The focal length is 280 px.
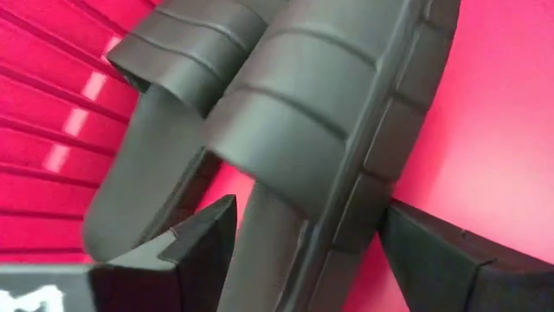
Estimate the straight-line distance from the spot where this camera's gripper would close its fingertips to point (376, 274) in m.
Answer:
0.064

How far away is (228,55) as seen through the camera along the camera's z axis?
17.3cm

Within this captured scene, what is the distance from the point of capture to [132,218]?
19.8 centimetres

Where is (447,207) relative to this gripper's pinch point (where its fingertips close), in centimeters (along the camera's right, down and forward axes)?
(7.0, 0.5, 2.4)

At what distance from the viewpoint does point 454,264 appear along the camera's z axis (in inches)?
2.52

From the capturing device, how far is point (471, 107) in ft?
0.460

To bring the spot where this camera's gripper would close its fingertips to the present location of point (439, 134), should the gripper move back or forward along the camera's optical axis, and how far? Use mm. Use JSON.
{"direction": "forward", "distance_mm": 35}

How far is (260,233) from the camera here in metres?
0.099

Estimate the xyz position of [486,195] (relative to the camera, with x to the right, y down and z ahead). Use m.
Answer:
(0.096, 0.017, 0.127)

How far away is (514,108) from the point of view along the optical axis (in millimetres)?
131

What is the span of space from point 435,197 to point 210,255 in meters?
0.114

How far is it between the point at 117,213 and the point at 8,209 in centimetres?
8.0

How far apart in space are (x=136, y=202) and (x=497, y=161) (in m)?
0.219

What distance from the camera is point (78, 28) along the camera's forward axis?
0.198 metres

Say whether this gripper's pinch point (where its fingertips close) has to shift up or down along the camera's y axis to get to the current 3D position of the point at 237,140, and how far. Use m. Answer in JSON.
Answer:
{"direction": "up", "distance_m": 0.023}

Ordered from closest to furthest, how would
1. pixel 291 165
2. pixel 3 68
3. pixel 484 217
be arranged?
pixel 291 165, pixel 484 217, pixel 3 68

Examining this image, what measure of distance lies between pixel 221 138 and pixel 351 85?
41mm

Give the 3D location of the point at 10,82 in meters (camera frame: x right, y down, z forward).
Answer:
(-0.176, -0.049, 0.183)

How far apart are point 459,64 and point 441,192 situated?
7.0 centimetres

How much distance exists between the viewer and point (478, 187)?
0.130 m

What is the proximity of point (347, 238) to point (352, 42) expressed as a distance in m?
0.061

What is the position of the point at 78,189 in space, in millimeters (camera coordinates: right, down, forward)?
(-170, 27, 235)

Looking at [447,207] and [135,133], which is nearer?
[447,207]

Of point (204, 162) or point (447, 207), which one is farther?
point (204, 162)

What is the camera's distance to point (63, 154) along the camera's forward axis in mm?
219

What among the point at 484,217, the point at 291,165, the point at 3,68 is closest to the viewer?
the point at 291,165

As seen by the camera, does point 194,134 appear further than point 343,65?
Yes
